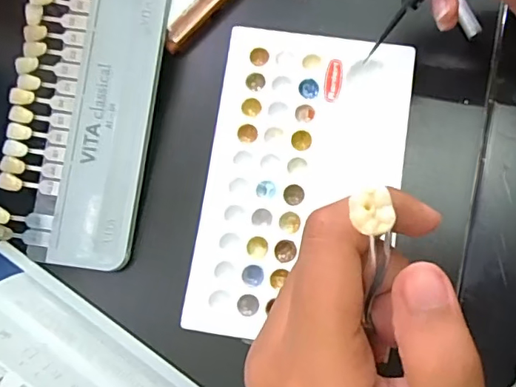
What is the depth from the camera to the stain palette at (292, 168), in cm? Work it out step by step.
Opposite edges: (304, 33), (250, 340)
Physical span across the view ≈ 15.1 cm
Span in the image = √((304 - 250)² + (340 - 33)²) = 312 px
Focal length ≈ 520 px
Depth = focal length · physical span / span in the image = 520 · 15.1 / 312 = 25.2 cm
